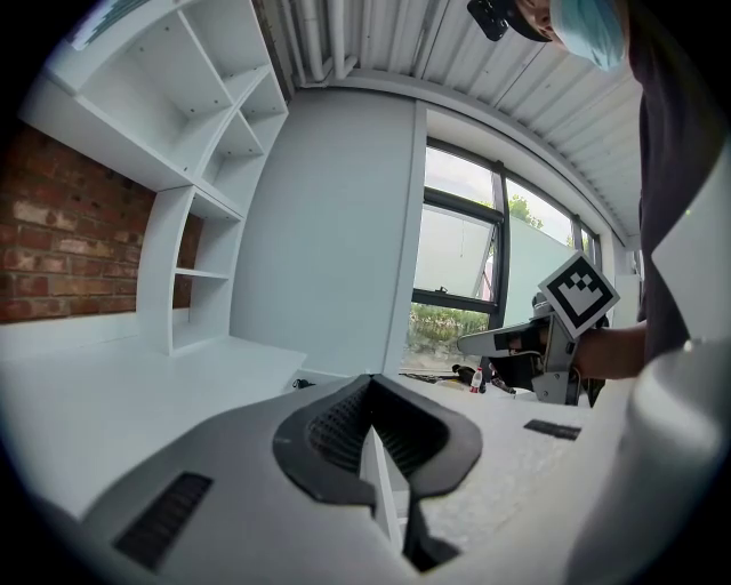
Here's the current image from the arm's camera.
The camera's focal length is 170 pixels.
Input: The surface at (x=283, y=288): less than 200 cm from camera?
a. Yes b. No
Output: a.
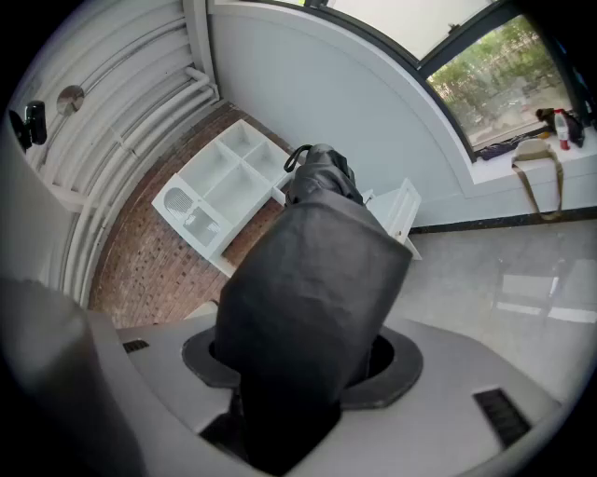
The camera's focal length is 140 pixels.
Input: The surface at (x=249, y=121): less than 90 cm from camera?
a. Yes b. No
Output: b.
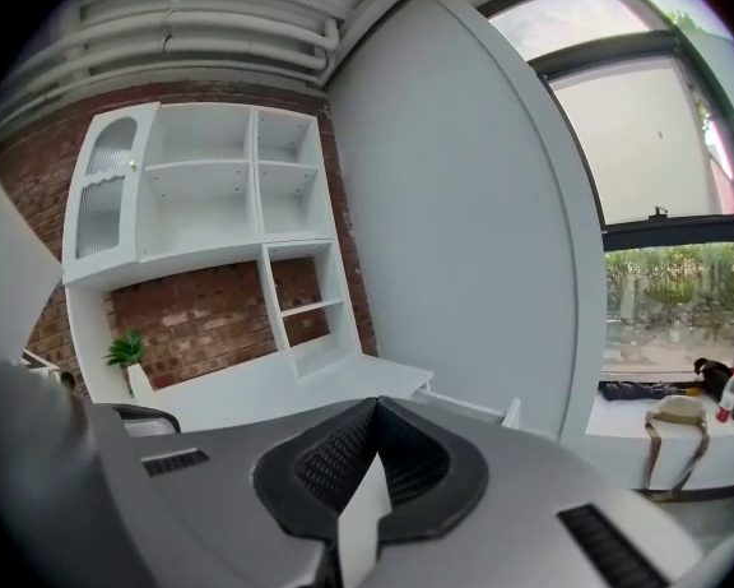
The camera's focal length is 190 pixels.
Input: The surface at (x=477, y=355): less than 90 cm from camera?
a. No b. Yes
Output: b.
